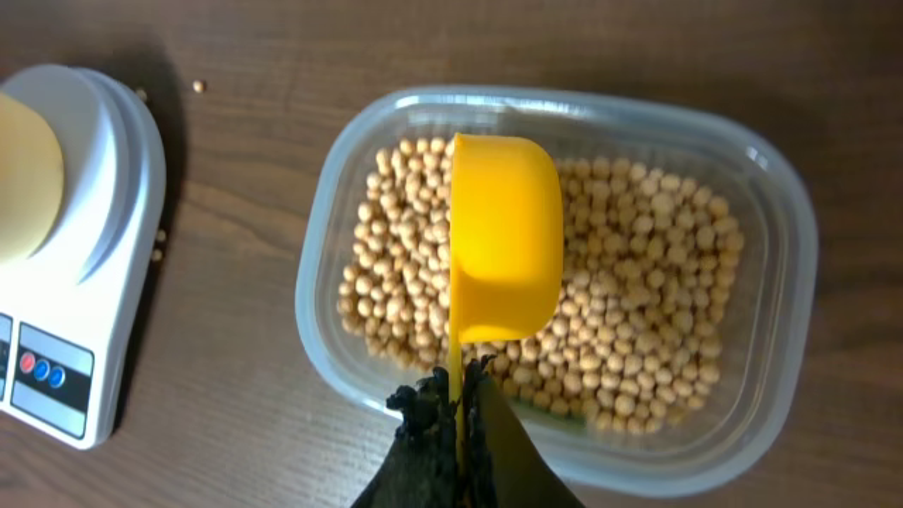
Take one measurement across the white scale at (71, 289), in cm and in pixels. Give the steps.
Real size: about 22.3 cm
Edges: (82, 69), (82, 448)
Size in the image = 448 - 69 = 379 px
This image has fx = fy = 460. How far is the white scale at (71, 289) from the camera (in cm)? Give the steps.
Depth = focal length * real size / size in the image = 460 * 22.3 / 379 = 27.1 cm
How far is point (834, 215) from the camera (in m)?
0.185
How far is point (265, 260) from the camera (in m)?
0.260
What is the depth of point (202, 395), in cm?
26.3
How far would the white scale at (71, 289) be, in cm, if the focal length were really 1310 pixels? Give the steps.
Depth = focal length * real size / size in the image = 1310 * 22.3 / 379 = 77.1 cm
